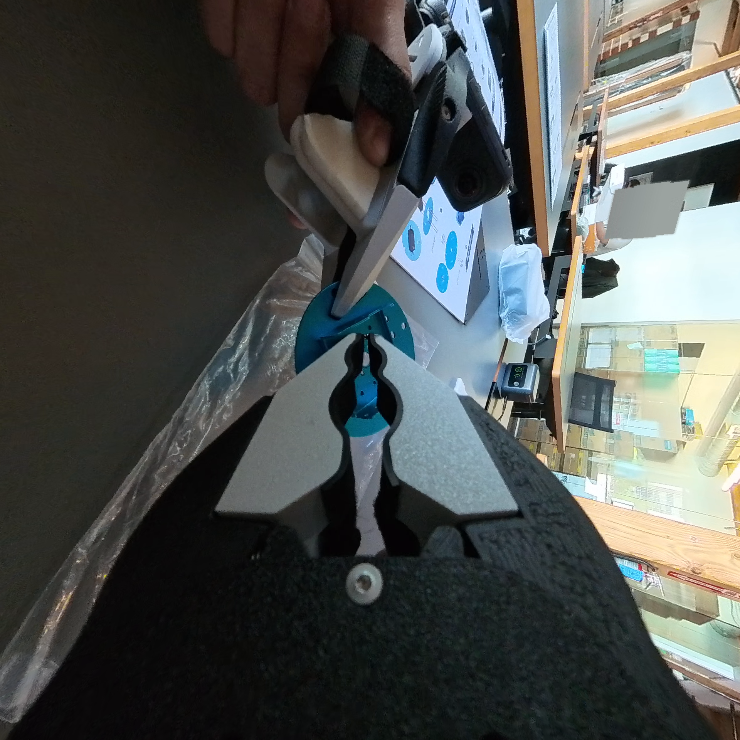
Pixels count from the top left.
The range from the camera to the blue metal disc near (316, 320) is 14.2 centimeters.
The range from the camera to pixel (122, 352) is 13.6 centimeters.
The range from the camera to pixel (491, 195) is 22.3 centimeters.
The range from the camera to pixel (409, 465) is 7.4 centimeters.
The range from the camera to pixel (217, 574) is 5.1 centimeters.
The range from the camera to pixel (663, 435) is 370.5 centimeters.
